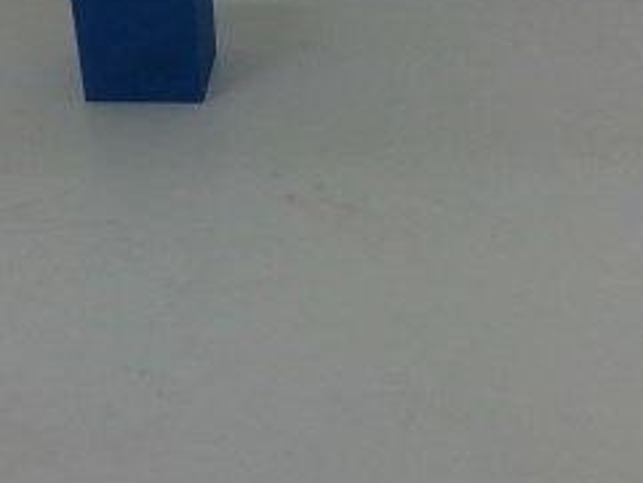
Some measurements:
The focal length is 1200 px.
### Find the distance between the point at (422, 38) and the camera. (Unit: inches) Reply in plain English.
22.5 inches or so.

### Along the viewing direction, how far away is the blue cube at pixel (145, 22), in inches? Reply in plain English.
Approximately 19.5 inches.

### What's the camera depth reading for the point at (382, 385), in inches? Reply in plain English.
I'd say 14.4 inches.

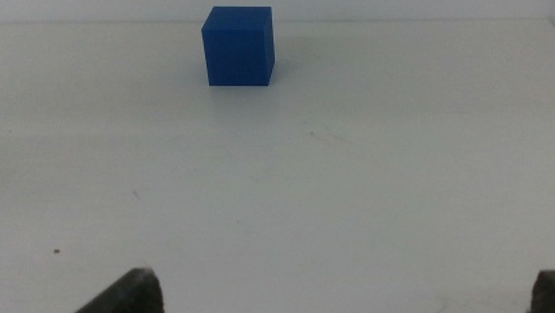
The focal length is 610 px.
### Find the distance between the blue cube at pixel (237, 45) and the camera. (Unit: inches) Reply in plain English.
19.7 inches or so.

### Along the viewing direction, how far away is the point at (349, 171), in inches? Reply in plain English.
Approximately 16.2 inches.

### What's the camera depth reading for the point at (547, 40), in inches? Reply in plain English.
I'd say 22.6 inches.

